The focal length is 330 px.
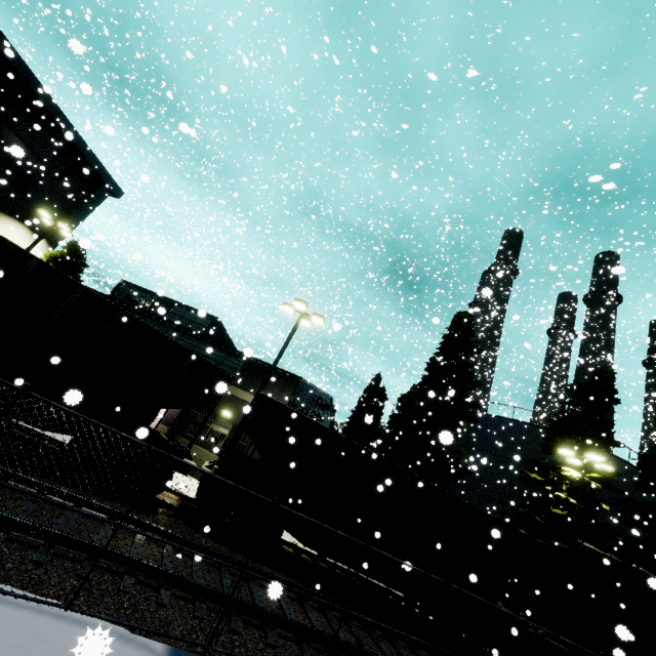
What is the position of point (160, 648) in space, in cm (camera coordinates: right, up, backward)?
(-238, -455, -466)

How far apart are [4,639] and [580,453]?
75.3ft

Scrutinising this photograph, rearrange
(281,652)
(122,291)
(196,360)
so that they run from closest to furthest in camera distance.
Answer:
1. (281,652)
2. (196,360)
3. (122,291)

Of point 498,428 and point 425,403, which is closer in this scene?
point 425,403

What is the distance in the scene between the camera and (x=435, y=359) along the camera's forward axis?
1032 inches

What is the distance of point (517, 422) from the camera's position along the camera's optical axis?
26.0 meters

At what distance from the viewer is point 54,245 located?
2455 centimetres

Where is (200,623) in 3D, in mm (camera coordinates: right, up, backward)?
(-2076, -4811, -5336)

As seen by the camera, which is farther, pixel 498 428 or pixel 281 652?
pixel 498 428

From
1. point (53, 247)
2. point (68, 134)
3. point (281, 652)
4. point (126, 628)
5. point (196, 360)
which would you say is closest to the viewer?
point (126, 628)

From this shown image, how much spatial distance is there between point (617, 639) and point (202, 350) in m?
23.7

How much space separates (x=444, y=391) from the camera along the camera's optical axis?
25188 millimetres

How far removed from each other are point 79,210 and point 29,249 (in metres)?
5.16

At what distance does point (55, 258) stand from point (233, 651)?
2550 centimetres

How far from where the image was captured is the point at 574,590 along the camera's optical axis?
40.5 ft

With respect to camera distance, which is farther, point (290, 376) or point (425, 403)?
point (425, 403)

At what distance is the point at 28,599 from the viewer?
4.03 meters

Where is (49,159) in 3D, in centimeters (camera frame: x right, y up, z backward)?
(-1941, 1176, -2288)

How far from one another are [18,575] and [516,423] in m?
29.2

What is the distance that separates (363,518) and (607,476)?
17.0 m

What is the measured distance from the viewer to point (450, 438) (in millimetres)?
3562

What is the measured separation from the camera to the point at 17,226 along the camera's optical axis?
73.9 feet

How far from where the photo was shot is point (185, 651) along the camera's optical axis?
497 centimetres
